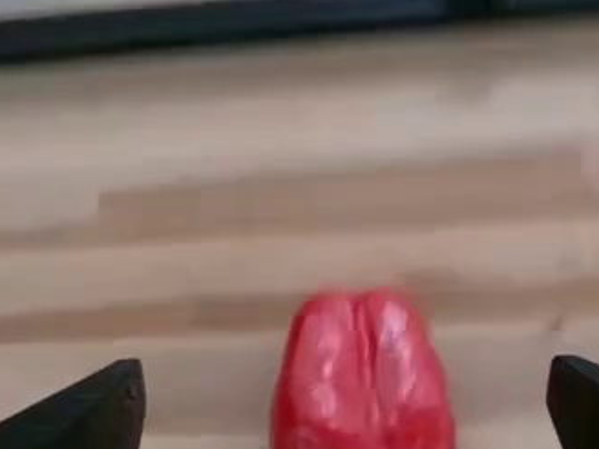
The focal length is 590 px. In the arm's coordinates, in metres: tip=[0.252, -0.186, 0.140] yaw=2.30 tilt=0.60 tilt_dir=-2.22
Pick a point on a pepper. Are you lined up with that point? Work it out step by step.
Pepper: pixel (364, 398)
Going straight down, the gripper lands at: (368, 396)
Error right in the image ≈ -0.002 m
Error up in the image ≈ -0.001 m
Image right, in the arm's axes = (cos(yaw), sin(yaw)) = (cos(2.30), sin(2.30)) = (-0.666, 0.746)
Image up, in the arm's axes = (-sin(yaw), cos(yaw)) = (-0.746, -0.666)
Move = error right × image right + error up × image up = -0.002 × (-0.666, 0.746) + (-0.001) × (-0.746, -0.666) = (0.002, -0.001) m
Target = tip + move = (0.252, -0.186) + (0.002, -0.001) = (0.254, -0.187) m
Distance to move = √(0.002² + (-0.001)²) = 0.002 m
Lined up (within 0.02 m)? 0.002 < 0.02, so yes
